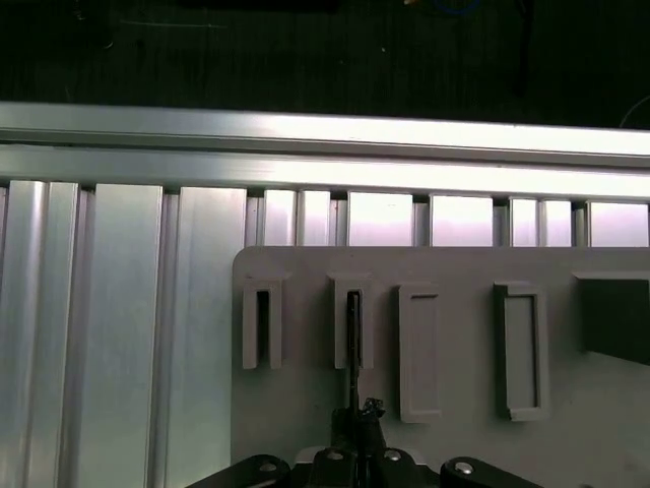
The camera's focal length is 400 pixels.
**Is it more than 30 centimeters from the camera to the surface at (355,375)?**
Nope.

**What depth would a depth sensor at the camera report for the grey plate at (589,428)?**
Approximately 18.5 centimeters.

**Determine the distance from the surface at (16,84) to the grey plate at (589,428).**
Approximately 130.2 centimeters.

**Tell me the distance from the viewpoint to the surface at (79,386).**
Approximately 18.1 centimeters.

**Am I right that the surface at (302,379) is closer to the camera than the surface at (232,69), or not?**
Yep.

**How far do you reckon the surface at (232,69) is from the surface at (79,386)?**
Approximately 97.6 centimeters.

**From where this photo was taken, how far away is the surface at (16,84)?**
Approximately 99.5 centimeters.

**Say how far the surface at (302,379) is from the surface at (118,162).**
Approximately 13.2 centimeters.

